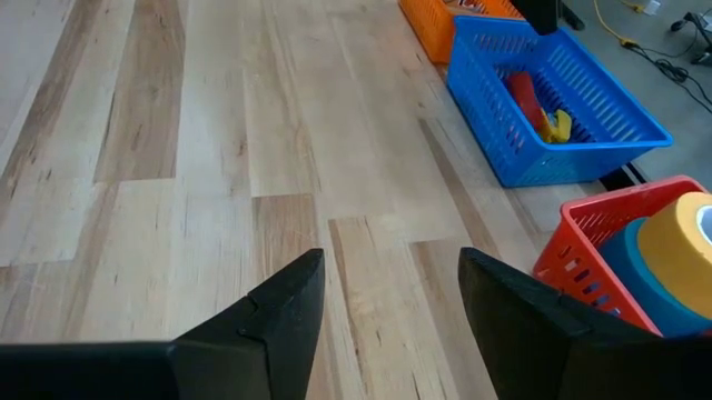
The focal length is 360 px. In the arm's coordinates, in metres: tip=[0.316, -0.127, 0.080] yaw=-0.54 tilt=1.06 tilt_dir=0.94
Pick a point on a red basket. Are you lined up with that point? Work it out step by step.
Red basket: pixel (572, 268)
Spot straight below the gripper: (353, 352)
Error right in the picture ≈ 0.111 m
Error up in the picture ≈ 0.039 m
Picture right, in the arm's axes = (cos(yaw), sin(yaw)) = (cos(-0.54), sin(-0.54)) = (0.858, -0.514)
Picture up, in the arm's axes = (-sin(yaw), cos(yaw)) = (0.514, 0.858)
Move = error right × picture right + error up × picture up = 0.111 × (0.858, -0.514) + 0.039 × (0.514, 0.858) = (0.115, -0.024) m
New position = tip + move = (0.316, -0.127) + (0.115, -0.024) = (0.431, -0.151) m
Length of the move = √(0.115² + (-0.024)²) = 0.117 m
Lined up (within 0.02 m)? 0.117 ≥ 0.02, so no
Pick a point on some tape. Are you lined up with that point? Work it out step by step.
Tape: pixel (675, 231)
Spot straight below the gripper: (353, 352)
Error right in the picture ≈ 0.143 m
Error up in the picture ≈ 0.042 m
Picture right, in the arm's axes = (cos(yaw), sin(yaw)) = (cos(-0.54), sin(-0.54)) = (0.858, -0.514)
Picture up, in the arm's axes = (-sin(yaw), cos(yaw)) = (0.514, 0.858)
Move = error right × picture right + error up × picture up = 0.143 × (0.858, -0.514) + 0.042 × (0.514, 0.858) = (0.144, -0.037) m
New position = tip + move = (0.316, -0.127) + (0.144, -0.037) = (0.460, -0.164) m
Length of the move = √(0.144² + (-0.037)²) = 0.149 m
Lined up (within 0.02 m)? 0.149 ≥ 0.02, so no
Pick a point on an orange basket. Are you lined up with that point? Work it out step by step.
Orange basket: pixel (431, 21)
Spot straight below the gripper: (353, 352)
Error right in the picture ≈ 0.059 m
Error up in the picture ≈ 0.290 m
Picture right, in the arm's axes = (cos(yaw), sin(yaw)) = (cos(-0.54), sin(-0.54)) = (0.858, -0.514)
Picture up, in the arm's axes = (-sin(yaw), cos(yaw)) = (0.514, 0.858)
Move = error right × picture right + error up × picture up = 0.059 × (0.858, -0.514) + 0.290 × (0.514, 0.858) = (0.200, 0.218) m
New position = tip + move = (0.316, -0.127) + (0.200, 0.218) = (0.516, 0.091) m
Length of the move = √(0.200² + 0.218²) = 0.296 m
Lined up (within 0.02 m)? 0.296 ≥ 0.02, so no
